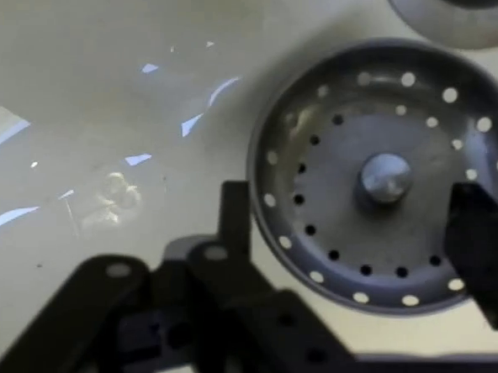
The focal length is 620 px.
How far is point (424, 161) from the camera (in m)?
0.195
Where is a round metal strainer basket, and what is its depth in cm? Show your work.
Location: (394, 124)
Endpoints: (295, 274), (489, 76)
Span in pixels = sqrt((489 - 295)^2 + (274 - 76)^2) = 277 px
True span: about 8.4 cm
Distance from the camera = focal length * true span / span in pixels = 620 * 8.4 / 277 = 18.8 cm
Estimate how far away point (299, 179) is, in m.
0.195
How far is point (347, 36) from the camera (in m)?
0.196
